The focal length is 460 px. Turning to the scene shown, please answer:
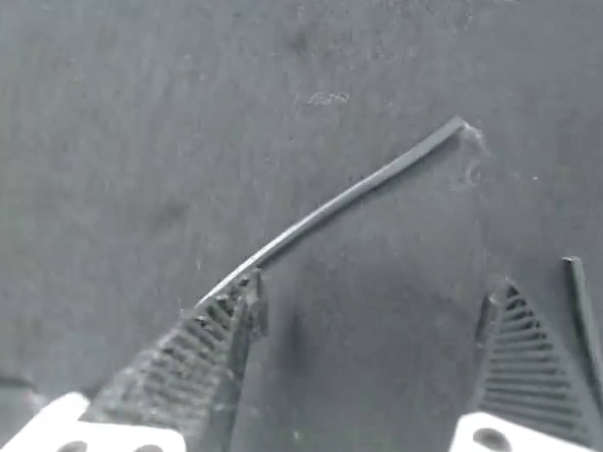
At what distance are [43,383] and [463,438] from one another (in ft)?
0.394

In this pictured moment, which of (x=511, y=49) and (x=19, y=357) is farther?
(x=511, y=49)

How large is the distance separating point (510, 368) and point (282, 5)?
0.423 ft

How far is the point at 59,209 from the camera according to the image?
14.3 centimetres

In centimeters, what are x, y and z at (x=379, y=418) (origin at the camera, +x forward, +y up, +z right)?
(14.2, -5.9, 2.4)

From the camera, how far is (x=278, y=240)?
5.73 inches

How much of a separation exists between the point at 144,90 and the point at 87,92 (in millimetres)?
18

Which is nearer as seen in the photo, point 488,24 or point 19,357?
point 19,357

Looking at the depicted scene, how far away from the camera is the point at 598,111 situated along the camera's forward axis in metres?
0.157

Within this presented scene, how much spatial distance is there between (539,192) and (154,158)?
126 mm

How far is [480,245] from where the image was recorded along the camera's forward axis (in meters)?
0.149

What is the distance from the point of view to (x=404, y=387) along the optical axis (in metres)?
0.143

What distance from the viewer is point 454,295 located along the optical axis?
0.147 meters

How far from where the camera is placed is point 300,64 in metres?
0.153

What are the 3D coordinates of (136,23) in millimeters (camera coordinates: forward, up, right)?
(151, 66, -53)

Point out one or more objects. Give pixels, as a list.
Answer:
- thin black cable [341,200]

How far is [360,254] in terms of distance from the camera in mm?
147
